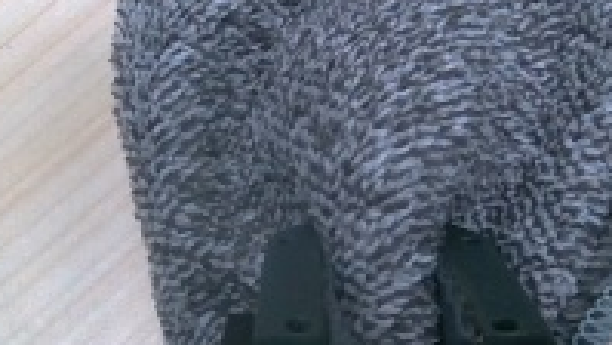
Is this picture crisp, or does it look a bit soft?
A bit soft and blurry
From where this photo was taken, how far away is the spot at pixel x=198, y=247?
10.3 cm
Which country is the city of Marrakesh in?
Morocco
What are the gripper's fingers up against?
A fluffy, towel-like cloth
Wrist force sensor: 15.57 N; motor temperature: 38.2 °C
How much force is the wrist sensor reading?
15.57 N
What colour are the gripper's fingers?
Black
